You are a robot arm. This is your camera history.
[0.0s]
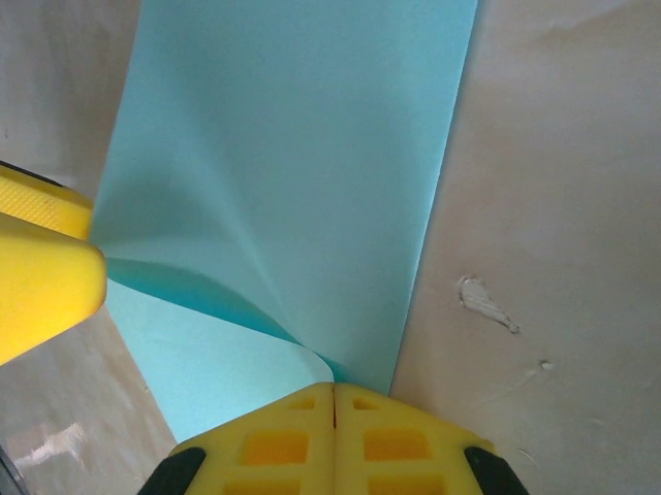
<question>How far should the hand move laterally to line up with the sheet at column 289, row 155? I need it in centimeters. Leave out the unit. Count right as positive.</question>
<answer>-1.0</answer>
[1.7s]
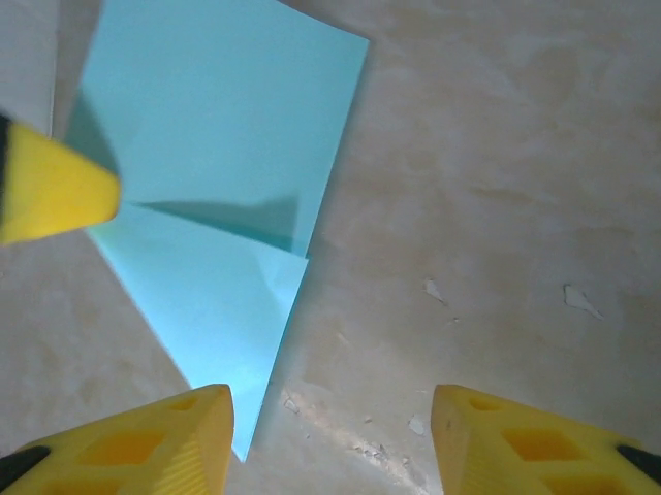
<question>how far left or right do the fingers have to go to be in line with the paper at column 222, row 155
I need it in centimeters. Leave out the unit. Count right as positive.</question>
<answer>-4.5</answer>
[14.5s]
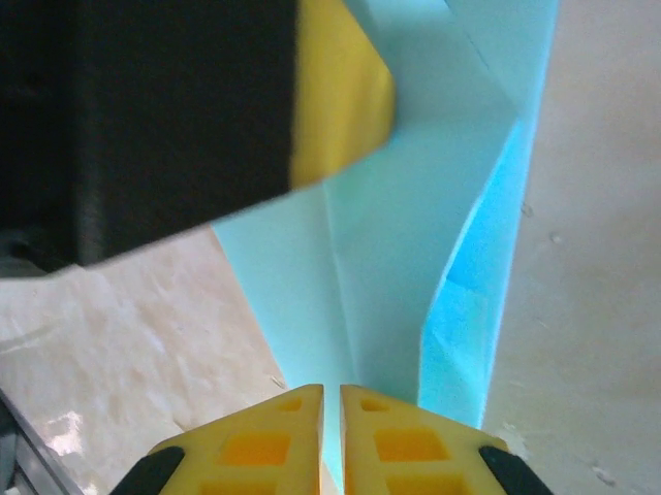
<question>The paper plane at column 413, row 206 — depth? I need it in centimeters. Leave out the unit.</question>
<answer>9.6</answer>
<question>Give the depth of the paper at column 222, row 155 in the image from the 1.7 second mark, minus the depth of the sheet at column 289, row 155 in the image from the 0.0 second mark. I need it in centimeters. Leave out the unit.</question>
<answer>7.4</answer>
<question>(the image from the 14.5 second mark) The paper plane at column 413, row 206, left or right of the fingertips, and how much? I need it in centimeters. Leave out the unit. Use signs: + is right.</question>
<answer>1.9</answer>
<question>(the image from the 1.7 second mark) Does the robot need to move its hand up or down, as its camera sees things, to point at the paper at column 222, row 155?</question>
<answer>up</answer>
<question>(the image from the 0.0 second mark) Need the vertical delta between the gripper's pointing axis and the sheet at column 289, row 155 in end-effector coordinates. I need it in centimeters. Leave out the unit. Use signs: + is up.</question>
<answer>5.1</answer>
